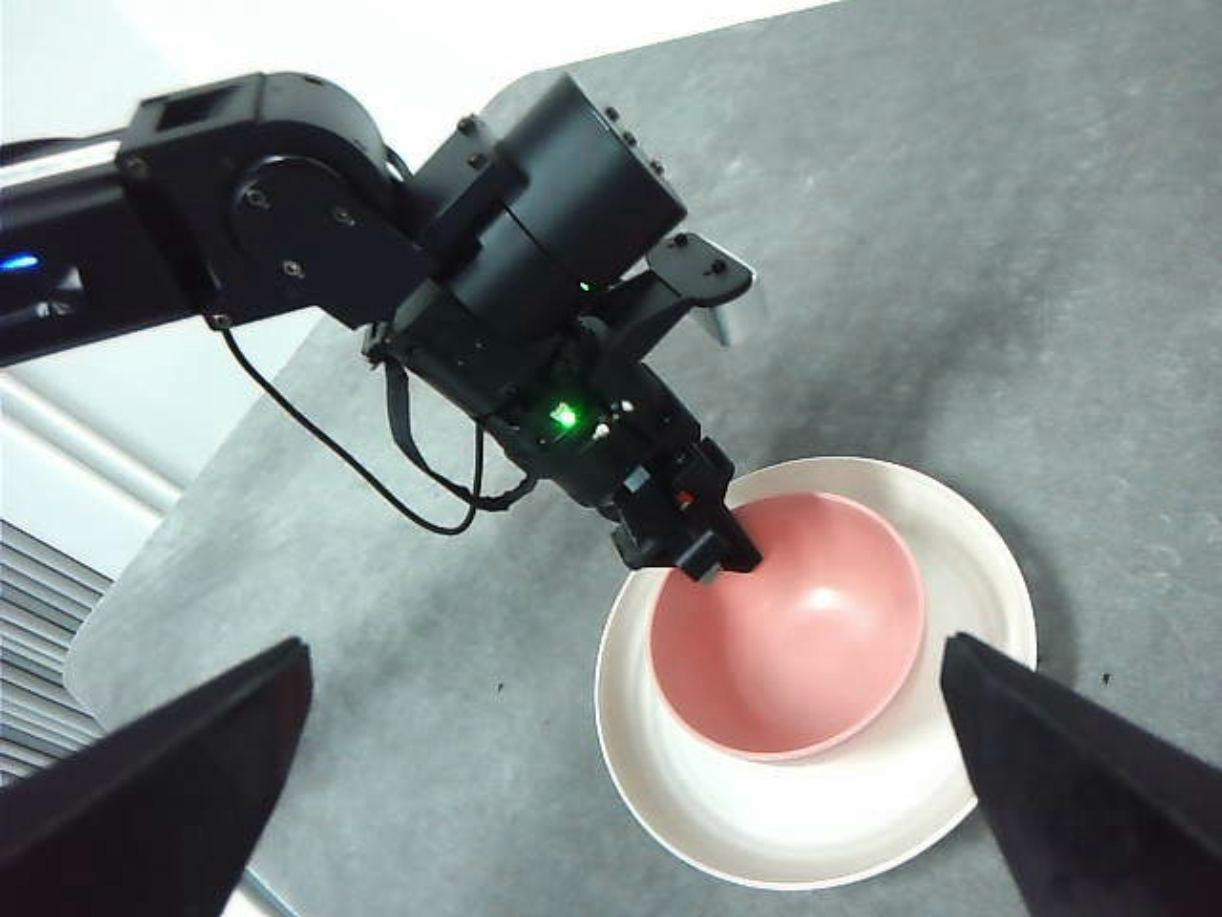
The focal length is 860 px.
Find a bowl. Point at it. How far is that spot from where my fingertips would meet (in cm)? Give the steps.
Where the fingertips would meet: at (633, 662), depth ~ 12.3 cm
Bowl: at (783, 650), depth ~ 40.4 cm
Ahead = object depth - fingertip depth = 40.4 - 12.3 = 28.1 cm
Right of the fingertips ~ 7.3 cm
Down from the fingertips ~ 6.2 cm
Straight-line distance = sqrt(ahead**2 + right**2 + down**2) = sqrt(28.1**2 + 7.3**2 + 6.2**2) = 29.7 cm
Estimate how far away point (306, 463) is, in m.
0.74
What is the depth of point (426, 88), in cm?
108.8
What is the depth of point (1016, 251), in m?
0.48
